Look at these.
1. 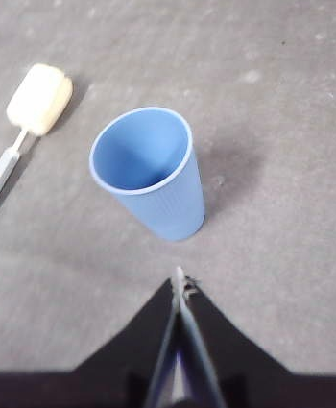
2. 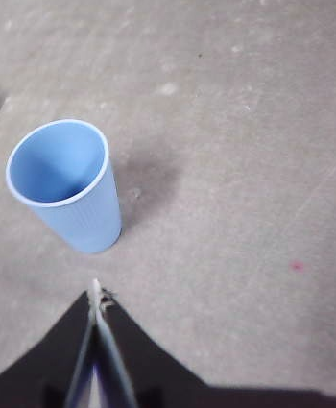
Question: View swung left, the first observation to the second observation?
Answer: No.

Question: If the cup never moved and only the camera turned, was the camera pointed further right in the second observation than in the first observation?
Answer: Yes.

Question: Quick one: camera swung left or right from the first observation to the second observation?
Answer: Right.

